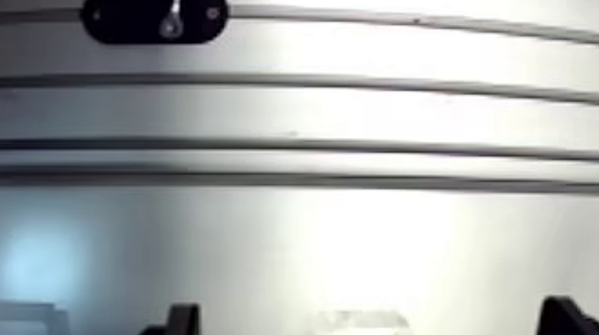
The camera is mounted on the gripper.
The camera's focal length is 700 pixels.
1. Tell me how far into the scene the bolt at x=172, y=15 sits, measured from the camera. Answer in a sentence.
The camera is 45.0 cm from the bolt at x=172, y=15.
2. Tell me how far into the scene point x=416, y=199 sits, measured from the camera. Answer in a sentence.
The camera is 54.8 cm from point x=416, y=199.
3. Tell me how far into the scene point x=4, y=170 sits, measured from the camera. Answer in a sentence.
The camera is 51.7 cm from point x=4, y=170.
